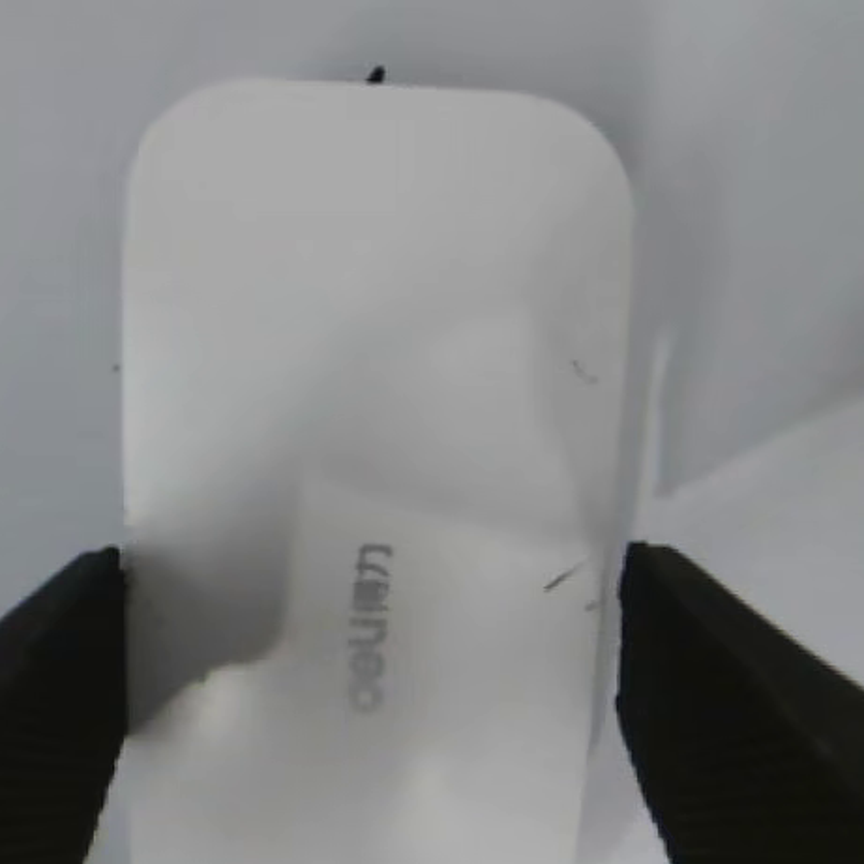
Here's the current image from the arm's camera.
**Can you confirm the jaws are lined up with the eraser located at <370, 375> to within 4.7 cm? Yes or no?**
Yes

